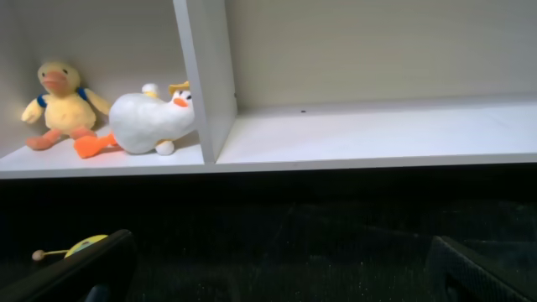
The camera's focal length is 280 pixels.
how far is the yellow plush duck near column 70, row 114 in front of gripper along the direction its pointing
I need it in inches.
12.2

I want to touch the white divider near column 200, row 13. How should I move, in my own frame in inches? Use signs: + is right and up and forward.
[-2.9, 2.6, 9.7]

How far ahead of the fingertips, along the approach axis, is the white plush duck near column 152, row 122 in inches?
9.2

Does the yellow plush duck near column 70, row 114 appear on the right-hand side relative to the gripper? Yes or no?
No.

Please say if the white plush duck near column 152, row 122 is on the left or right of the tool.
left

